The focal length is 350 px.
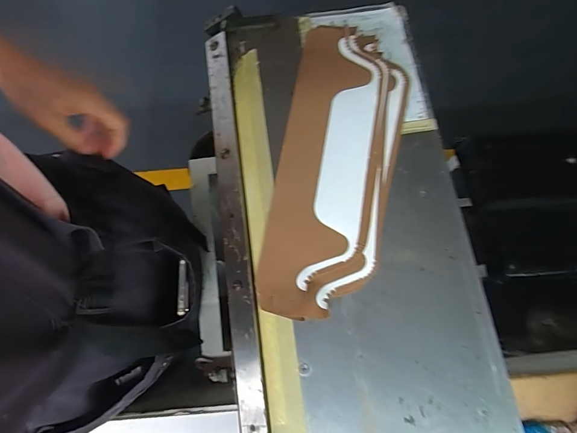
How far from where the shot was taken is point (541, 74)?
6.315 feet

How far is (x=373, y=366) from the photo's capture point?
0.419m

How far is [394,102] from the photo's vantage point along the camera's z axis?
0.506 meters

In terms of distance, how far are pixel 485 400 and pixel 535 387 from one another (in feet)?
0.665

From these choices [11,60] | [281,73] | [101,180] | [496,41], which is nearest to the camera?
[11,60]

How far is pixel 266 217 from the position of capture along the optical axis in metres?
0.468

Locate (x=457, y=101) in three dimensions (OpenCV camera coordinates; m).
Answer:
(1.039, -0.709, 2.140)

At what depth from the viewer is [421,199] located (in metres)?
0.482

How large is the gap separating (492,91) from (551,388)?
6.541 ft

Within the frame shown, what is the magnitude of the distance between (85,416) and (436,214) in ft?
1.584

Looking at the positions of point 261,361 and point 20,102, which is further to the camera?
point 261,361

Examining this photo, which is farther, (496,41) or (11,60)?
(496,41)

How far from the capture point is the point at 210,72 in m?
0.526

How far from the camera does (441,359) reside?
0.419m

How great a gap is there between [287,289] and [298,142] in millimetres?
203

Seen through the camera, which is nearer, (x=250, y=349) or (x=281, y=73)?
(x=250, y=349)

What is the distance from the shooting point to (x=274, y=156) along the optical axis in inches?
19.28

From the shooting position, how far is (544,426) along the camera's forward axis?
1.659 ft

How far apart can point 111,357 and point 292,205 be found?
0.270 meters

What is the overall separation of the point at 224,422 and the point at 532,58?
2347 mm

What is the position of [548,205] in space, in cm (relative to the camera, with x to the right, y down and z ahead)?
(60.4, -2.6, 81.0)

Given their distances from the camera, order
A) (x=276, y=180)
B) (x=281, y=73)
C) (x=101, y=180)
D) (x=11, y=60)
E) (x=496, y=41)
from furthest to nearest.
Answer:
(x=496, y=41) > (x=281, y=73) > (x=276, y=180) > (x=101, y=180) > (x=11, y=60)

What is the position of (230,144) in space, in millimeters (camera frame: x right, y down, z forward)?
(-83, -102, 493)
